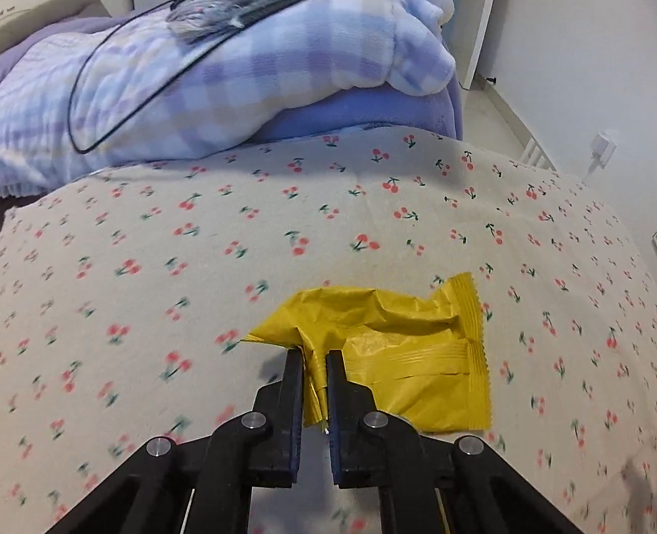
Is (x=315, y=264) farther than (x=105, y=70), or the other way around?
(x=105, y=70)

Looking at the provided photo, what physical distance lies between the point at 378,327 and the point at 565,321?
5.96 inches

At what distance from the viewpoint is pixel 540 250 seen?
210 mm

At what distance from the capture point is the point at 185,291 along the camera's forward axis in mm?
161

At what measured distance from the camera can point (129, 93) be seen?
0.677ft

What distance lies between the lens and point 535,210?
0.239 metres

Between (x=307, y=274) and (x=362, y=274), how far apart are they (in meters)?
0.031

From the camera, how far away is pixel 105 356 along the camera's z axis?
0.430ft

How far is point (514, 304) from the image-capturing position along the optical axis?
0.573ft

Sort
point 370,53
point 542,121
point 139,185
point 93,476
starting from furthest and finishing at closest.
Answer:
point 542,121 > point 139,185 > point 370,53 > point 93,476

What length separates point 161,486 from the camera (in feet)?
0.155

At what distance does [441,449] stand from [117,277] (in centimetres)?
19.3

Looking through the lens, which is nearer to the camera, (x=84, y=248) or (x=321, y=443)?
(x=321, y=443)

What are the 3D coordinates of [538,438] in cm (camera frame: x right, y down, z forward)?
(11.7, 9.2, 12.1)

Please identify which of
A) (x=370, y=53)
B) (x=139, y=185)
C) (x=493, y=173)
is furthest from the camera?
(x=493, y=173)

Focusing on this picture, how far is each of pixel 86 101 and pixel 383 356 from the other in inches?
15.23

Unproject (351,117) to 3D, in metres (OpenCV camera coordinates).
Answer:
(0.020, -0.125, 0.238)

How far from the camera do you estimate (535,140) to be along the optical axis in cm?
99.9

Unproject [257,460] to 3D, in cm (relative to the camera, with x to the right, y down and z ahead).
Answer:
(-1.7, 4.7, 6.3)

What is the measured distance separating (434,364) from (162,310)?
14.1 cm

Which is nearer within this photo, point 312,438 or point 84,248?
point 312,438

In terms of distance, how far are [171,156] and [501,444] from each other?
12.14 inches

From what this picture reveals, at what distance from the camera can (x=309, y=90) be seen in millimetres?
196
